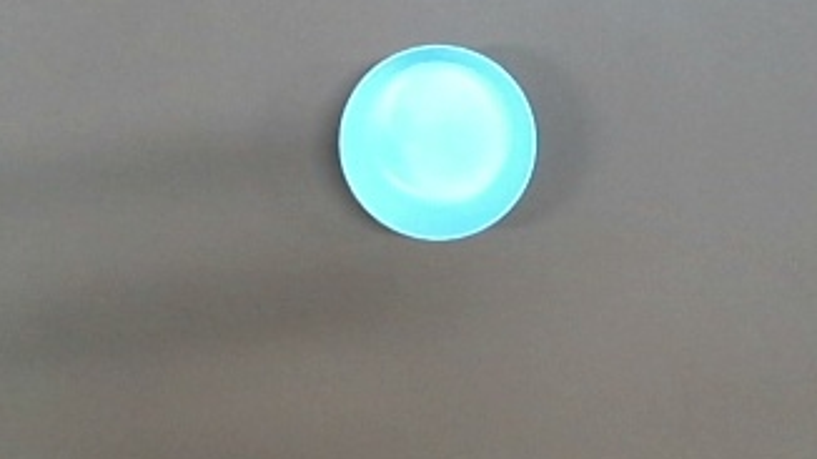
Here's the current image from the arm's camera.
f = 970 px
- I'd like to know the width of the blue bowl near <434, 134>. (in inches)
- 4.8 in
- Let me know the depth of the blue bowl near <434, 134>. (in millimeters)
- 625 mm
